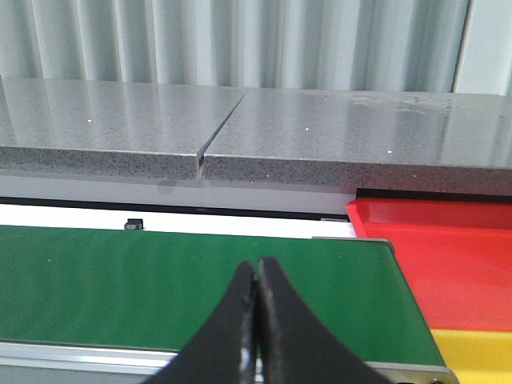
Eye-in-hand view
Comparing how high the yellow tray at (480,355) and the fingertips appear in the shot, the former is lower.
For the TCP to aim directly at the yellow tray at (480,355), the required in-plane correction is 0.181 meters to the right and 0.175 meters down.
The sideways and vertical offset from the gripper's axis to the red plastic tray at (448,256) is 0.233 meters to the right and 0.184 meters down.
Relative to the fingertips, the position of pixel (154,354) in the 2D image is lower.
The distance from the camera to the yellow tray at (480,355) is 0.324 meters.
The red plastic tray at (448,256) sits 0.486 meters from the camera.
